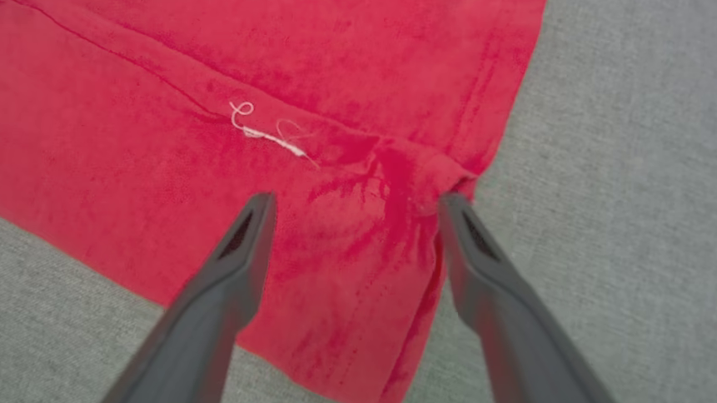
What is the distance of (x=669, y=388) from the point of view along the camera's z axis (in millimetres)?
151

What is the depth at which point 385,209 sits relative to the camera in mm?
149

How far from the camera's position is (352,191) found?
15.0 cm

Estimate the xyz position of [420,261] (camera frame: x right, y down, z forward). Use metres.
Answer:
(0.021, 0.021, 0.144)

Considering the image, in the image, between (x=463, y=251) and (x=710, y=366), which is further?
(x=710, y=366)

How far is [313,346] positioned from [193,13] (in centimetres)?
14.1

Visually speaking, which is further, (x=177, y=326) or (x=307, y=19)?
(x=307, y=19)

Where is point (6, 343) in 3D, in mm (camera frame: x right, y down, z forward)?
(-129, 52, 145)

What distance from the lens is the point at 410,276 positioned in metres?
0.14

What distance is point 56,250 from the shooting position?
15.0 centimetres

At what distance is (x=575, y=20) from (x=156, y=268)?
7.93 inches

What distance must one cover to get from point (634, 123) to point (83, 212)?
22.1cm

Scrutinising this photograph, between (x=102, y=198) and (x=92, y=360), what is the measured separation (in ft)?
0.19

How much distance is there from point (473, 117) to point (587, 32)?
7.2 cm

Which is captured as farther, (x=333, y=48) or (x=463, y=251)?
(x=333, y=48)

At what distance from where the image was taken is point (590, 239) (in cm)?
15.8

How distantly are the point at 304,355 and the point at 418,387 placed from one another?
0.04 metres

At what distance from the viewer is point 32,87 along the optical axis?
15.5 cm

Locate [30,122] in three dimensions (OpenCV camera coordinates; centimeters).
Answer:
(-12.8, -3.1, 15.3)

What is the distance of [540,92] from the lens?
168 millimetres

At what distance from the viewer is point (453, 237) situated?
0.307 feet
